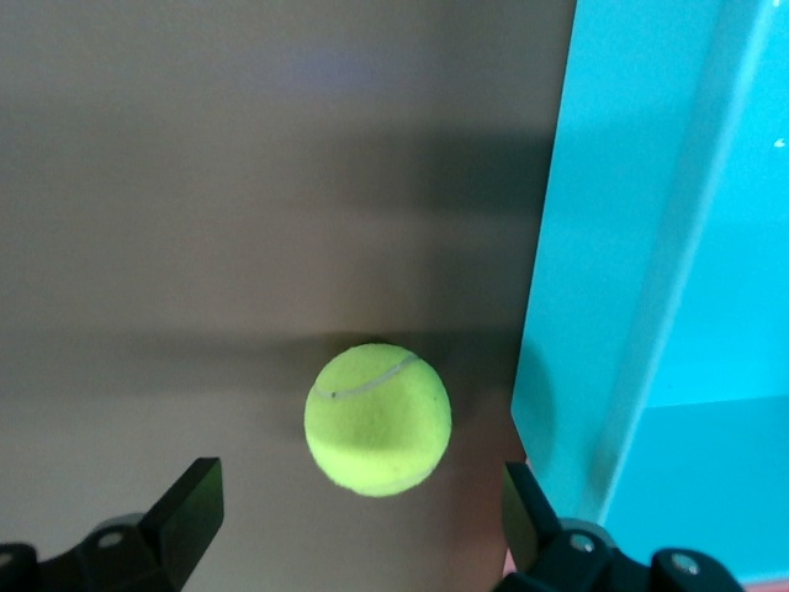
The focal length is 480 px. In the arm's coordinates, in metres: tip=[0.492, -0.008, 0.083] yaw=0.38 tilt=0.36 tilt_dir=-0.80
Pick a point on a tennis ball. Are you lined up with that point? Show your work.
Tennis ball: pixel (376, 412)
Where the gripper would land: (356, 400)
Offset right in the picture ≈ 0.007 m
Offset up in the picture ≈ -0.003 m
Picture right, in the arm's axes = (cos(yaw), sin(yaw)) = (cos(0.38), sin(0.38)) = (0.929, 0.371)
Picture up, in the arm's axes = (-sin(yaw), cos(yaw)) = (-0.371, 0.929)
Move = offset right * picture right + offset up * picture up = 0.007 * (0.929, 0.371) + (-0.003) * (-0.371, 0.929) = (0.008, 0.000) m
Target = tip + move = (0.492, -0.008) + (0.008, 0.000) = (0.500, -0.008) m
Distance to move = sqrt(0.008^2 + 0.000^2) = 0.008 m
Lined up (within 0.02 m)? 0.008 < 0.02, so yes
